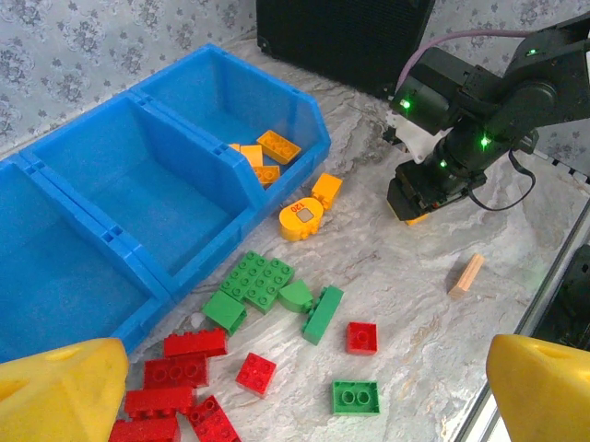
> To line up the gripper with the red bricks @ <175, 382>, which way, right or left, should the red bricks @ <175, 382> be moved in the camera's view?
Right.
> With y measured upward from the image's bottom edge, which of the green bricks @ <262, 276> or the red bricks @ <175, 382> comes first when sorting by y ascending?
The red bricks.
